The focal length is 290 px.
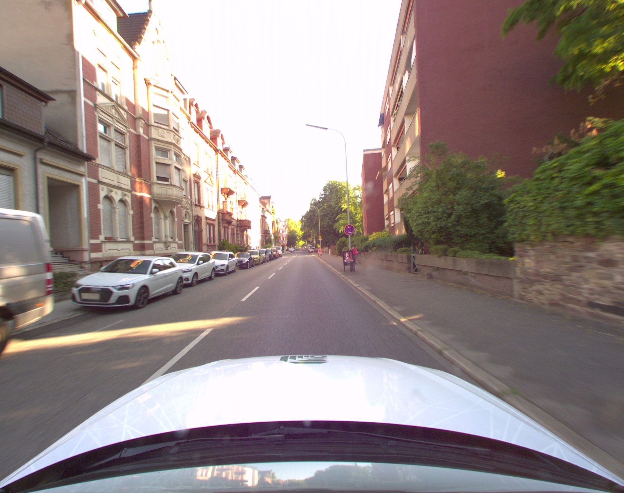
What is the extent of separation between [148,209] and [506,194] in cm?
1867

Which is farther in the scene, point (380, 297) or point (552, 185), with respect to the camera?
point (380, 297)

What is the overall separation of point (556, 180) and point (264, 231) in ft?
221

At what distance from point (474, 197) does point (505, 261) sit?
3374mm

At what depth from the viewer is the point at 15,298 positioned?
174 inches

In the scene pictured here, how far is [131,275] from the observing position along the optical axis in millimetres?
8088

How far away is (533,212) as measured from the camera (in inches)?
240

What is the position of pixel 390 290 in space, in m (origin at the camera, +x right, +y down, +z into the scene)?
(2.49, 1.42, 9.43)

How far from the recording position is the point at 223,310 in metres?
7.11

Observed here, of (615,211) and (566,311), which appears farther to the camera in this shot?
(566,311)

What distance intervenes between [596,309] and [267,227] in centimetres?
7659

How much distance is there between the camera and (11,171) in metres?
9.68

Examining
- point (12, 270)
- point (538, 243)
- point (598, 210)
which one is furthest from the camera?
point (538, 243)

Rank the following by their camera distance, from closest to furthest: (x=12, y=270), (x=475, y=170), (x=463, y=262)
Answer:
(x=12, y=270) < (x=463, y=262) < (x=475, y=170)

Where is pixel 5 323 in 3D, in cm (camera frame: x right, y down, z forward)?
(-480, 119, 426)

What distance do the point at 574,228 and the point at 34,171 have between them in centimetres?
1632

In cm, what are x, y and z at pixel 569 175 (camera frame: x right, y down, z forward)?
(437, -119, 511)

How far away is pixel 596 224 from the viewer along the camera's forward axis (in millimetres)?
4917

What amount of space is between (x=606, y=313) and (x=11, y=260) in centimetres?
968

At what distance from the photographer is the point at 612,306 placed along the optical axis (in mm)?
4771

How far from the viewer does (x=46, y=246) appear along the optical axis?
495 centimetres

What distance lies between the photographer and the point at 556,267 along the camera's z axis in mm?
5813

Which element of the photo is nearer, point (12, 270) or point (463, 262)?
point (12, 270)
